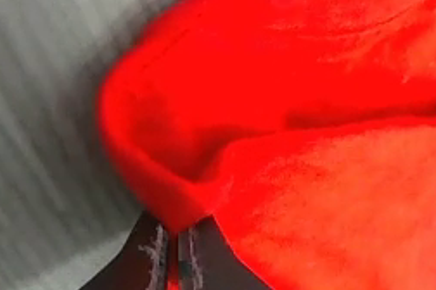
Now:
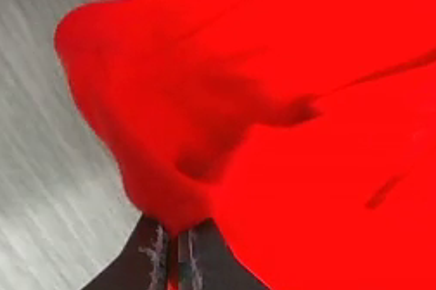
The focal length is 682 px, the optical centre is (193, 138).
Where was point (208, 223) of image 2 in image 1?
on the gripper
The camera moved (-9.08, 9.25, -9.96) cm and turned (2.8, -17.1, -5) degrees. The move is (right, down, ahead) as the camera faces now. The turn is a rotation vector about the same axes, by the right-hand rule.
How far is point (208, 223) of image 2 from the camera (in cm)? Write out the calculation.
In image 1: it moves with the camera, so can't triangulate
Depth by eye ~ 13.5 cm
